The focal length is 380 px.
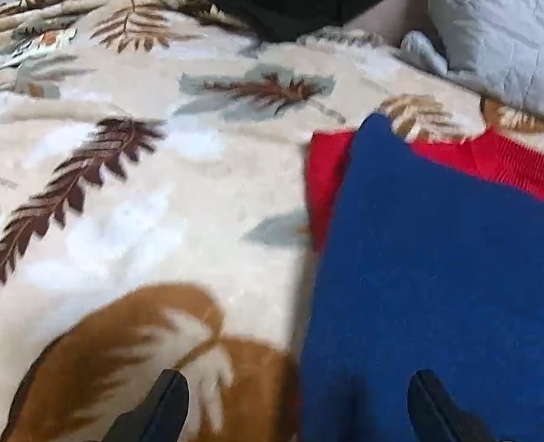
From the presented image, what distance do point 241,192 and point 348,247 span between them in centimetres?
8.4

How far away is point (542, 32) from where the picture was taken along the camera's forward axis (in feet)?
1.139

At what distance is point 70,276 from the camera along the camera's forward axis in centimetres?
18.5

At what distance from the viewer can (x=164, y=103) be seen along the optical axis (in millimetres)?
315

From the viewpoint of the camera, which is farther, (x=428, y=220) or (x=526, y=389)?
(x=428, y=220)

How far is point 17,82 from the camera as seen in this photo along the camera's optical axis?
12.79 inches

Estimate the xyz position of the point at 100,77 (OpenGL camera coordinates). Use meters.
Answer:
(-0.177, 0.154, -0.348)

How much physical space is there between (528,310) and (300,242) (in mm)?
141

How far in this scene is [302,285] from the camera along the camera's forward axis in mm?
197

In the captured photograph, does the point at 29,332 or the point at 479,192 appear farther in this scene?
the point at 479,192

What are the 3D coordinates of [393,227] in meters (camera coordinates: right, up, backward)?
(0.067, -0.003, -0.203)

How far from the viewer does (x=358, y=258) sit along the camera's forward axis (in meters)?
0.187

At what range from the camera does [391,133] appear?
26.1 centimetres

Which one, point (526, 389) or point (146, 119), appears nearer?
point (526, 389)

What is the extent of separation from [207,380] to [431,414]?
10.2 centimetres

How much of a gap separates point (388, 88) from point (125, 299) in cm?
33.7

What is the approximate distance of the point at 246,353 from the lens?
6.57 inches

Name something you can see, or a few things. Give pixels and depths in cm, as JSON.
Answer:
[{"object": "folded sweater", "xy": [495, 321], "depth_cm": 17.3}]
